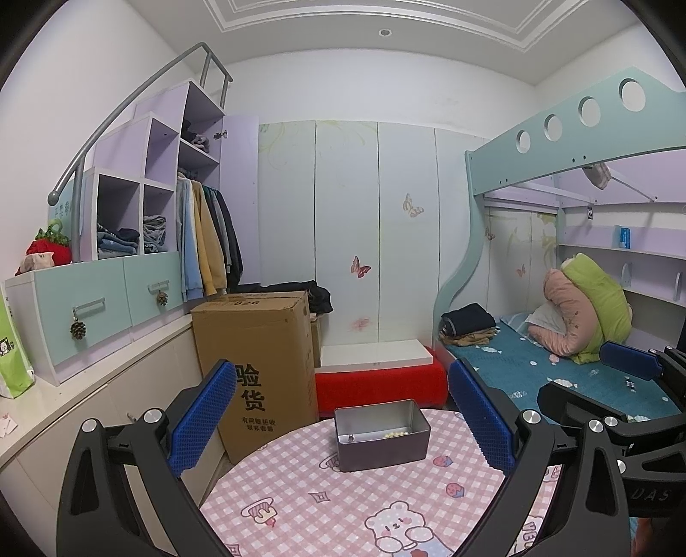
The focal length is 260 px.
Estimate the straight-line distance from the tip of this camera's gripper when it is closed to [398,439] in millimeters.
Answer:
295

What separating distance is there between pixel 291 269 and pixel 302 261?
8.1 cm

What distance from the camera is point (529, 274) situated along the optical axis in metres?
1.68

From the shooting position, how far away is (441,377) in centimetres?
140.2

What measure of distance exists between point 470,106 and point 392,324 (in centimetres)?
175.7

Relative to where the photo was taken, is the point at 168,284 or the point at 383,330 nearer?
the point at 168,284

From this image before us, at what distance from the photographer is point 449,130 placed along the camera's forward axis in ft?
4.97

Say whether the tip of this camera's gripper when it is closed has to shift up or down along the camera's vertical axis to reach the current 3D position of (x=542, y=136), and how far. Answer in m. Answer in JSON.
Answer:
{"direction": "up", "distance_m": 0.695}

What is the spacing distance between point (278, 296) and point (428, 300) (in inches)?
40.27

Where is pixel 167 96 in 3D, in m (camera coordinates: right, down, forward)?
(-0.893, -0.963, 0.846)

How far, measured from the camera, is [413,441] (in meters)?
0.34

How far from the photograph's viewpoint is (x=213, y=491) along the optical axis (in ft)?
0.90

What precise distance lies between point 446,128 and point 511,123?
2.176ft

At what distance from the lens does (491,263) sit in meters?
1.66

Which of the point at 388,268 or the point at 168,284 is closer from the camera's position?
the point at 168,284

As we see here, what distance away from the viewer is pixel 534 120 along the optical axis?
782mm

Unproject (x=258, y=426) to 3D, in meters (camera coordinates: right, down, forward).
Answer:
(-0.378, 0.610, 1.005)

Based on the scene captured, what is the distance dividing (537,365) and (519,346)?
0.26 m

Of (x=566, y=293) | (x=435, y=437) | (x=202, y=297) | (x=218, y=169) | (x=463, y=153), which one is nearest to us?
(x=435, y=437)

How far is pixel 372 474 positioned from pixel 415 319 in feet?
4.77

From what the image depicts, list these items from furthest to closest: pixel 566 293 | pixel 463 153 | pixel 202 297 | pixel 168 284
pixel 463 153 > pixel 566 293 > pixel 202 297 > pixel 168 284

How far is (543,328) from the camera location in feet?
4.20

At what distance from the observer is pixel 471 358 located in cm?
127.6

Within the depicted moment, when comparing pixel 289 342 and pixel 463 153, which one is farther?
pixel 463 153

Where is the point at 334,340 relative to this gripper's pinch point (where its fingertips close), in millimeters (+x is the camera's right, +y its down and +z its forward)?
(-66, 315, 1591)

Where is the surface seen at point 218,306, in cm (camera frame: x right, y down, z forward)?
(-50.5, 7.7, 97.6)

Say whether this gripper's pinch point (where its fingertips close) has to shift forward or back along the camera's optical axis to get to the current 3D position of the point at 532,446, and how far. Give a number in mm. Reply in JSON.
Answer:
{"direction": "back", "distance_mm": 82}
